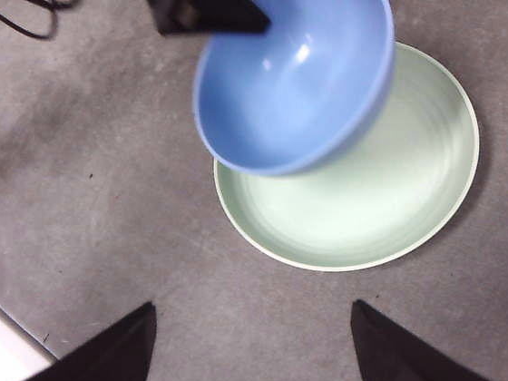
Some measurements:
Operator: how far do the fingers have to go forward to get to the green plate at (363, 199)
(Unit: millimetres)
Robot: Looking down the gripper's axis, the fingertips are behind the green plate at (363, 199) by 200 mm.
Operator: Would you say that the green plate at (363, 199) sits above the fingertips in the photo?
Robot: Yes.
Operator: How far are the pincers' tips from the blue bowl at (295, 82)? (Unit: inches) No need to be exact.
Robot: The blue bowl at (295, 82) lies roughly 8 in from the fingertips.
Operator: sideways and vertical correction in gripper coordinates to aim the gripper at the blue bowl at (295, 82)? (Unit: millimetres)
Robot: The alignment correction needed for the blue bowl at (295, 82) in the gripper frame is 29 mm to the right and 56 mm up.
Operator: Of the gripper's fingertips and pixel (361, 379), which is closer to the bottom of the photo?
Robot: Pixel (361, 379) is nearer the bottom of the photo than the gripper's fingertips.
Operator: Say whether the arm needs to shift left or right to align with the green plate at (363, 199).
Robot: Relative to the gripper, the green plate at (363, 199) is on the right.
